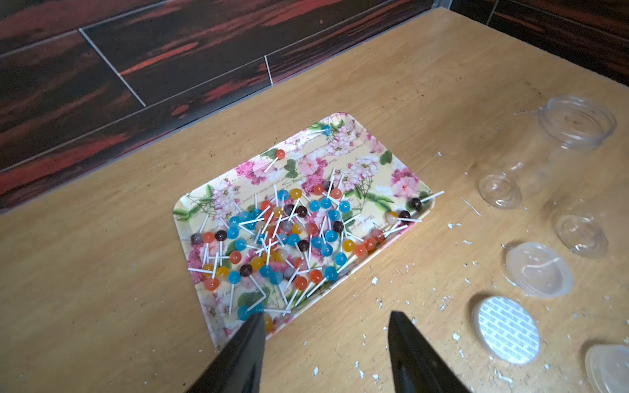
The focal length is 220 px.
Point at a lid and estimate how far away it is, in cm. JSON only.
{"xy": [505, 326], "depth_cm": 21.2}
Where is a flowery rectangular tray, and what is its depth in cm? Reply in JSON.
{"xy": [381, 184], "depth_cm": 30.4}
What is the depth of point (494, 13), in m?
0.509
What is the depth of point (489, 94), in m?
0.382
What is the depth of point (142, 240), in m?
0.287
